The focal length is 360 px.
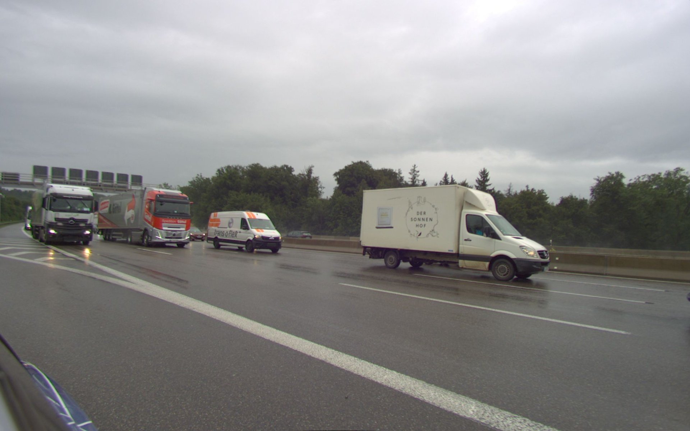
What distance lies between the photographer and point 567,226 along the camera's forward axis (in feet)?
257

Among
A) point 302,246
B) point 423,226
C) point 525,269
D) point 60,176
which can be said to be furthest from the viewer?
point 60,176

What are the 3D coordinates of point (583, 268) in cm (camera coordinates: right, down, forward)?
(1042, 227, 1530)

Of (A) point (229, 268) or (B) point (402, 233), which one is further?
(B) point (402, 233)

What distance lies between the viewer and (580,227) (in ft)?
258

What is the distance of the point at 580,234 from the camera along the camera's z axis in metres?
77.5

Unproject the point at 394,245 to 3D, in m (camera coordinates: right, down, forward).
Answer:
(2.13, 1.19, 13.92)

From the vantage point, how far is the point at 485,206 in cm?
1280

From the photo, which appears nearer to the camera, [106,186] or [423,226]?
[423,226]

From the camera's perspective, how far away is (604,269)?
14782 millimetres

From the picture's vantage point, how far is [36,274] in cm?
1001

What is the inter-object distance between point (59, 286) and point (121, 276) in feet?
5.86

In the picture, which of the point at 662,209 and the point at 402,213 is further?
the point at 662,209

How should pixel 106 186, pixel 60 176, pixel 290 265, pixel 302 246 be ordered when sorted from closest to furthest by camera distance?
pixel 290 265 < pixel 302 246 < pixel 60 176 < pixel 106 186

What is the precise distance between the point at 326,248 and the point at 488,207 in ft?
51.2

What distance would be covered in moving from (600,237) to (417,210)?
84671 millimetres

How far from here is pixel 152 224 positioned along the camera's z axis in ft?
75.8

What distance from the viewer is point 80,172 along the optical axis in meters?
51.0

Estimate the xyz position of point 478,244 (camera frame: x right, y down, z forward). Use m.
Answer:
(4.54, 0.97, 11.74)

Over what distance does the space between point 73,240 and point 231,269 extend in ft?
57.5

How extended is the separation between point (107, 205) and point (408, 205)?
2957cm

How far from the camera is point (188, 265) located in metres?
13.0

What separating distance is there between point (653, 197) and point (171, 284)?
86.3 meters
